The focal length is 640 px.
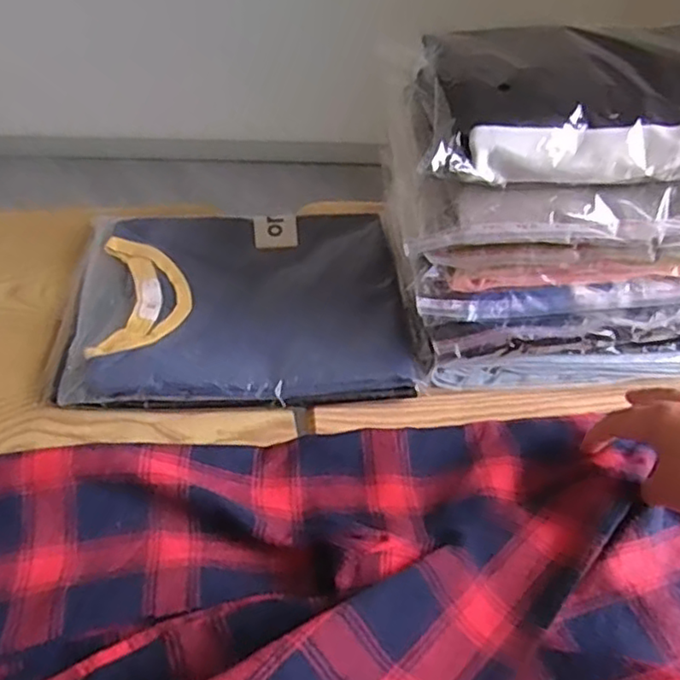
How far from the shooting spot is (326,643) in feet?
1.037

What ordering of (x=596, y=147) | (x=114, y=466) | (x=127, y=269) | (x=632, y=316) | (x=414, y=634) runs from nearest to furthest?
(x=414, y=634), (x=596, y=147), (x=114, y=466), (x=632, y=316), (x=127, y=269)

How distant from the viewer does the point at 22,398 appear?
1.582 feet

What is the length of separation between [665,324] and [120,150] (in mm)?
2098

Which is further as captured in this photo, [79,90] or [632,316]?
[79,90]

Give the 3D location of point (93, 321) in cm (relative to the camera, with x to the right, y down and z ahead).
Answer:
(-19.4, -1.4, 50.8)

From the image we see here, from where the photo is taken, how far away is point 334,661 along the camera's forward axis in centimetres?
31.3

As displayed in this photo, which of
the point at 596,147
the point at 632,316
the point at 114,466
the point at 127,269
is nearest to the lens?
the point at 596,147

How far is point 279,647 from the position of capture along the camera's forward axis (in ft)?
1.012

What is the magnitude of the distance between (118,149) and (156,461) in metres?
2.030

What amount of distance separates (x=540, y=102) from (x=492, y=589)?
0.287m

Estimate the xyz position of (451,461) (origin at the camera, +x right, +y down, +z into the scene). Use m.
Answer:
(0.078, 0.086, 0.453)

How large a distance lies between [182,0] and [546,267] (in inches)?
77.72

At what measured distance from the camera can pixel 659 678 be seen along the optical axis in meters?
0.354

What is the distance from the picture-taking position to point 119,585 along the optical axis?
0.372m

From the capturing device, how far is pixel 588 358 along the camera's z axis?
50.7 cm

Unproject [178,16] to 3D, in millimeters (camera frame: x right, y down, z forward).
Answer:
(-512, -1023, 2037)

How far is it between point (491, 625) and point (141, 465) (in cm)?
23.6

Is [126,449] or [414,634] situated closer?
[414,634]

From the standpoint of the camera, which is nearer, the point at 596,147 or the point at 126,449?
the point at 596,147

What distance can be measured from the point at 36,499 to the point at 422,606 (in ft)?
0.833

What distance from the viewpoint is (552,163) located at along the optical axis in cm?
37.9

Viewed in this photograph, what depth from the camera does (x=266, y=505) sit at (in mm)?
431
